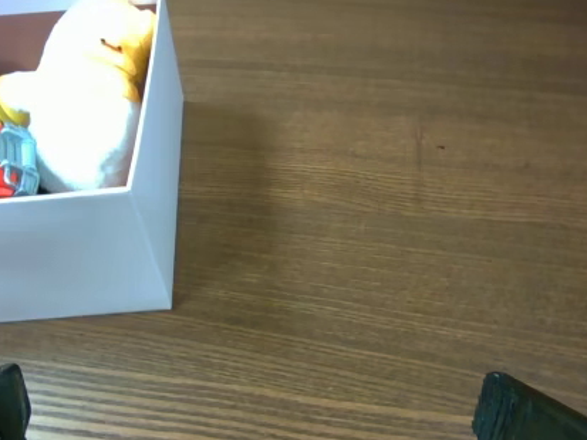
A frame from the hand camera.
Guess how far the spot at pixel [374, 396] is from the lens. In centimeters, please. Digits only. 21.6
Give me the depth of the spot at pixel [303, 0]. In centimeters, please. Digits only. 47.7
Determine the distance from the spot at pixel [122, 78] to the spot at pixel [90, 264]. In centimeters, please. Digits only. 11.2
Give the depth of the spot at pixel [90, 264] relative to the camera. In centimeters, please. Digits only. 20.3
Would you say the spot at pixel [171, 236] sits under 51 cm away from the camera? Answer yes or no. Yes
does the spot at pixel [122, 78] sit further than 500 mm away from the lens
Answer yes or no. No
